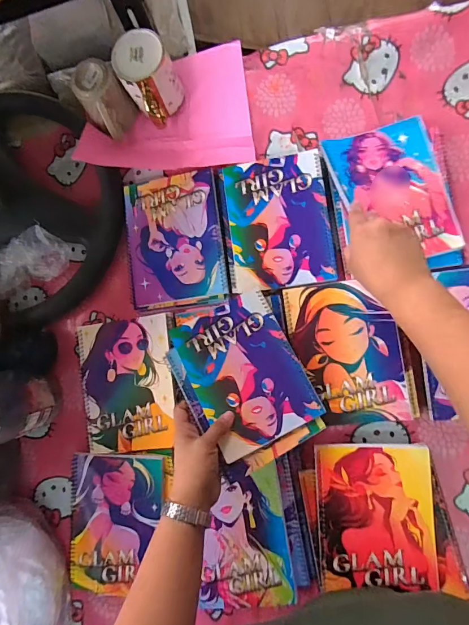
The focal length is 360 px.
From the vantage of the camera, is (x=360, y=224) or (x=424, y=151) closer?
(x=360, y=224)

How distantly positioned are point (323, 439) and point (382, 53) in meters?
0.580

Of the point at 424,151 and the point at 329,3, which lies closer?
the point at 424,151

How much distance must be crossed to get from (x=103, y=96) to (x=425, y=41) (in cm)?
48.7

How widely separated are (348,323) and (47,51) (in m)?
0.739

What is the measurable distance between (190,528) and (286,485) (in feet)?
0.552

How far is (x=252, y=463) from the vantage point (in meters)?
0.471

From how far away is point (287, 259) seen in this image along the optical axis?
0.543 metres

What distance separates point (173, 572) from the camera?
1.248 ft

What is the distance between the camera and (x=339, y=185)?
50.0cm

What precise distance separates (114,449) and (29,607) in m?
0.212

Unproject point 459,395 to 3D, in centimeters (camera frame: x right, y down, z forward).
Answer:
(20.7, 7.7, 33.6)

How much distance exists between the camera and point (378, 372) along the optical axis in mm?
504

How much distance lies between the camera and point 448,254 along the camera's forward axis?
1.648 ft

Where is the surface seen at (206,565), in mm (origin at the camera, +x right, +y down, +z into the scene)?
(-40, 362, 520)

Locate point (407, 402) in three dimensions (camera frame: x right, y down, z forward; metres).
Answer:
(0.236, 0.122, 0.495)

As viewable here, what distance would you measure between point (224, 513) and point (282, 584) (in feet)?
0.394

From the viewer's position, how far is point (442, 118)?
531mm

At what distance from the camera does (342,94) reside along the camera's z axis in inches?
22.06

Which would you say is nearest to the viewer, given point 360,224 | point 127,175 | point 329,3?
point 360,224

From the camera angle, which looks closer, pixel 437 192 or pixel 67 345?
pixel 437 192

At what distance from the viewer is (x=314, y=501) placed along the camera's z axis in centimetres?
50.7

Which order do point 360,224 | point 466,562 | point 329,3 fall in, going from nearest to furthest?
point 360,224 < point 466,562 < point 329,3
